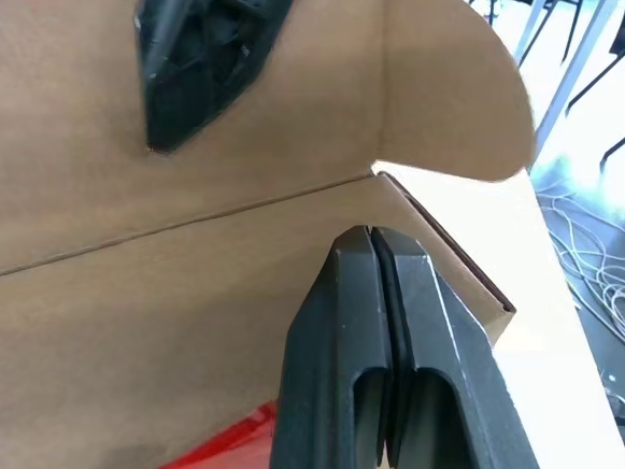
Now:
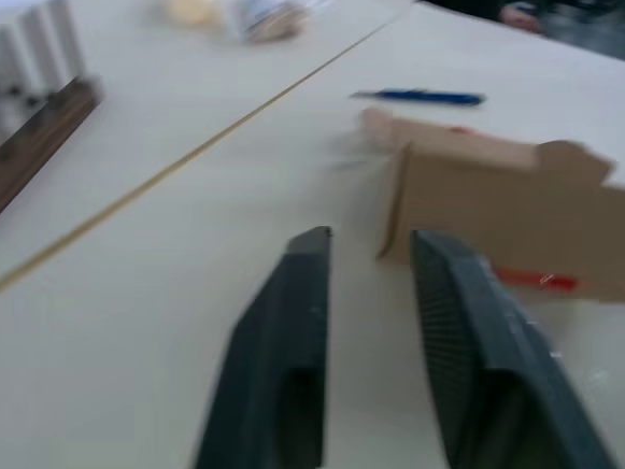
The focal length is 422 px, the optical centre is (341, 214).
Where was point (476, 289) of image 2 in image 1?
on the gripper
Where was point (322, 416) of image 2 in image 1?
on the gripper
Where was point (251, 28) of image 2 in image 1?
out of view
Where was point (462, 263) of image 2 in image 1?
on the gripper
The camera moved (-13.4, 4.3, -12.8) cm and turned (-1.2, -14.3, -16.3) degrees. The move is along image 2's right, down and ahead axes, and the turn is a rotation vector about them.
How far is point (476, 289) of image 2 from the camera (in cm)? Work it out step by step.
In image 1: it moves with the camera, so can't triangulate
Estimated depth: about 6.8 cm
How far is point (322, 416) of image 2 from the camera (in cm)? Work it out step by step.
In image 1: it moves with the camera, so can't triangulate
Estimated depth: about 6.8 cm
